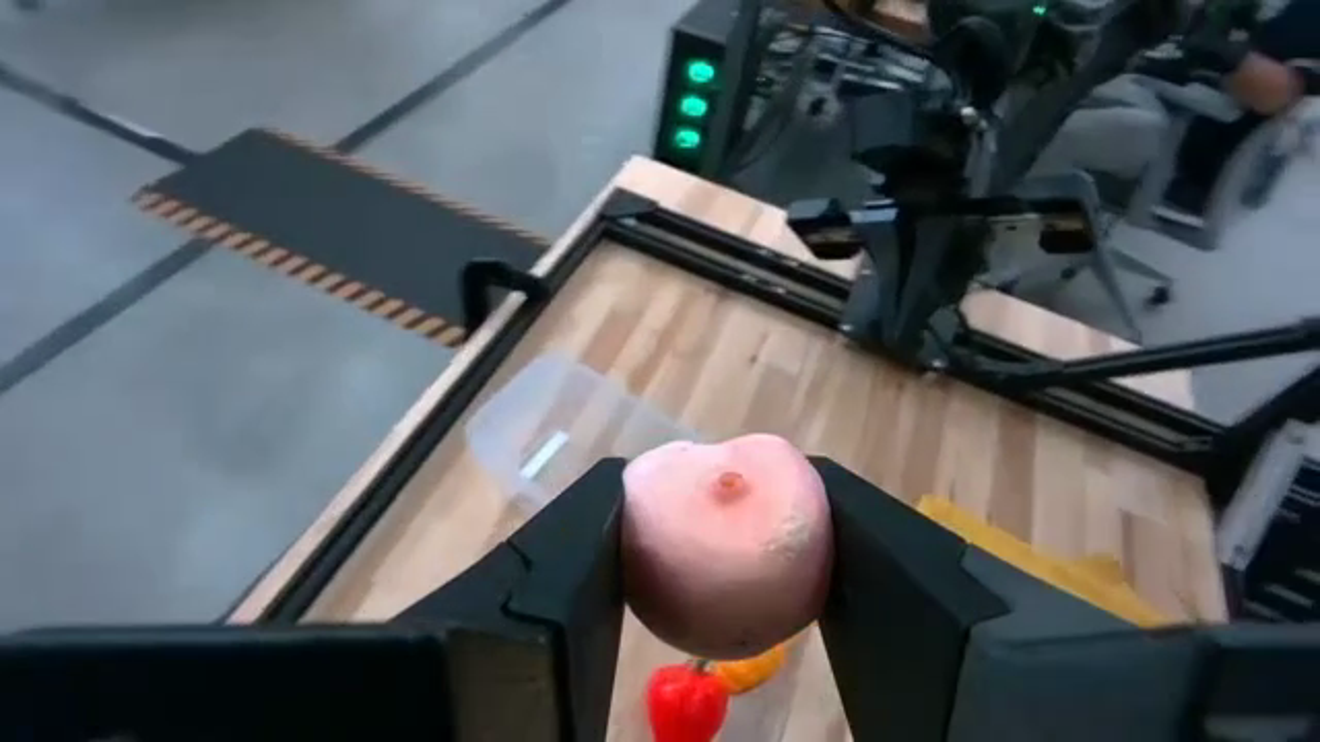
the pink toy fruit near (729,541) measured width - 1 in.
